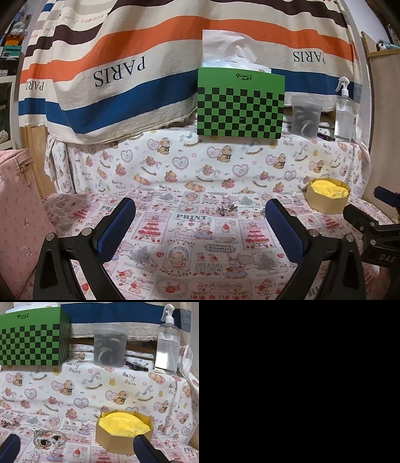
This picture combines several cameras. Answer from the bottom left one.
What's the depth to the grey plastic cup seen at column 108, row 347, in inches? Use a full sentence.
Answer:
From the viewpoint of this photo, the grey plastic cup seen at column 108, row 347 is 12.3 inches away.
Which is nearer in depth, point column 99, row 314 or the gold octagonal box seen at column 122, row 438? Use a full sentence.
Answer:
Between point column 99, row 314 and the gold octagonal box seen at column 122, row 438, the one closer to the camera is the gold octagonal box seen at column 122, row 438.
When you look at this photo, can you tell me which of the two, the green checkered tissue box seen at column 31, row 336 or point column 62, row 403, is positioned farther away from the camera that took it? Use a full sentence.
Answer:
Seen from the camera, of the green checkered tissue box seen at column 31, row 336 and point column 62, row 403 the further one is point column 62, row 403.
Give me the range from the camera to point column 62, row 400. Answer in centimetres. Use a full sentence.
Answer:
The camera is separated from point column 62, row 400 by 32.0 centimetres.
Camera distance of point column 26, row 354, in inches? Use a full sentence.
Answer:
In this image, the depth of point column 26, row 354 is roughly 10.4 inches.
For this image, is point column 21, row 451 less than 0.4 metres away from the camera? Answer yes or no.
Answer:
yes
